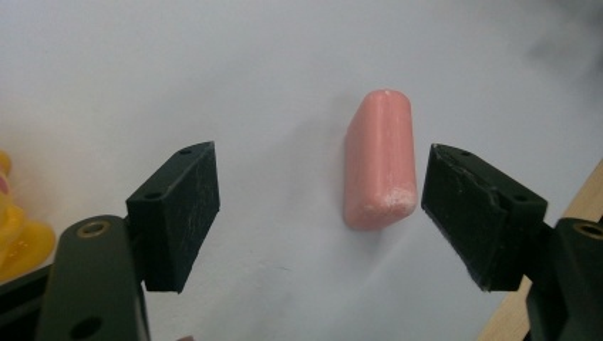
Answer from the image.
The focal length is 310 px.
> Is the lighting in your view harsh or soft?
Soft and fairly dim.
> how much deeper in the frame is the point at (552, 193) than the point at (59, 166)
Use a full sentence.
The point at (552, 193) sits deeper in the scene than the point at (59, 166), by 1.4 inches.
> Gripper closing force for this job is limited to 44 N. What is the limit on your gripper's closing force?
44 N.
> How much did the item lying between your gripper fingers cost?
I can't tell its price from this photo.
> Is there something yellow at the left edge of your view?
Yes, partly in view.
